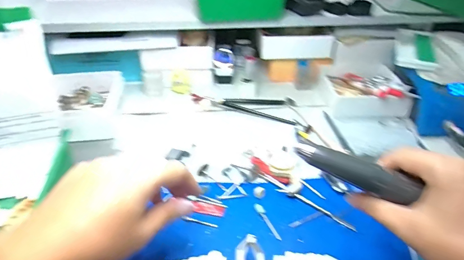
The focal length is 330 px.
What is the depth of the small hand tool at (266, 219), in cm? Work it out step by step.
Edges: (255, 203), (281, 240)
Physical span across the line of sight ≈ 5.2 cm
Span in pixels = √((281 - 255)² + (240 - 203)²) = 45 px
Distance = focal length × physical span / span in pixels = 330 × 5.2 / 45 = 38.1 cm
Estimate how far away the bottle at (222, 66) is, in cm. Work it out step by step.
Edges: (223, 44), (222, 83)
Physical span across the line of sight ≈ 7.6 cm
Span in pixels = √((223 - 222)² + (83 - 44)²) = 39 px
Distance = focal length × physical span / span in pixels = 330 × 7.6 / 39 = 64.3 cm
